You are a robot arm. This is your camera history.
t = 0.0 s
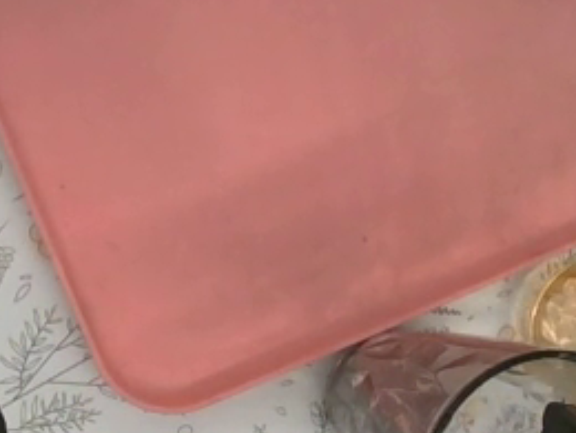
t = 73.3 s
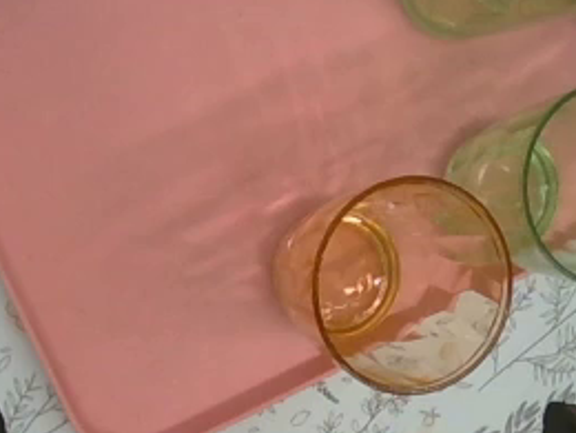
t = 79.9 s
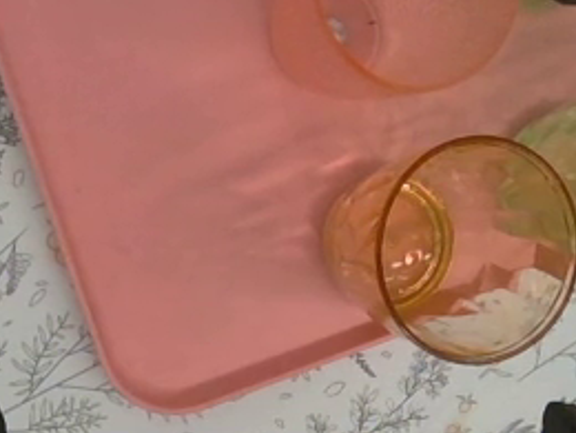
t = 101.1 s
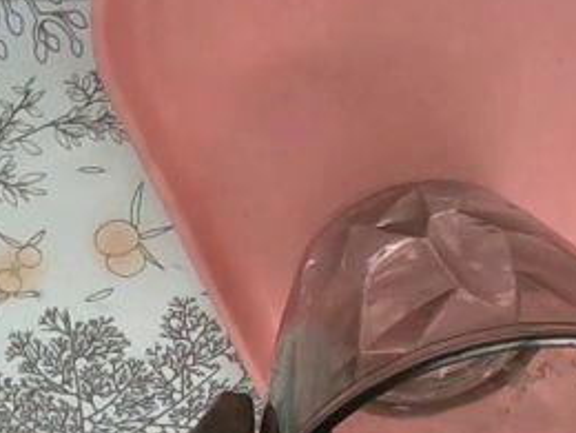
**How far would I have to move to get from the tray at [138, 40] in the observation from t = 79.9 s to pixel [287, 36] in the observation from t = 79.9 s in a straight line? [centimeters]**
6.4

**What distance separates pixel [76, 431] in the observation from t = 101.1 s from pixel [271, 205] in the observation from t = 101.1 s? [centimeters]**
8.6

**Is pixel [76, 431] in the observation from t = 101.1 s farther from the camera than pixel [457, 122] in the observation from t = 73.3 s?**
No.

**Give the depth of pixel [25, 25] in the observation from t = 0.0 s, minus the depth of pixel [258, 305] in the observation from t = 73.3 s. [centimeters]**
-5.8

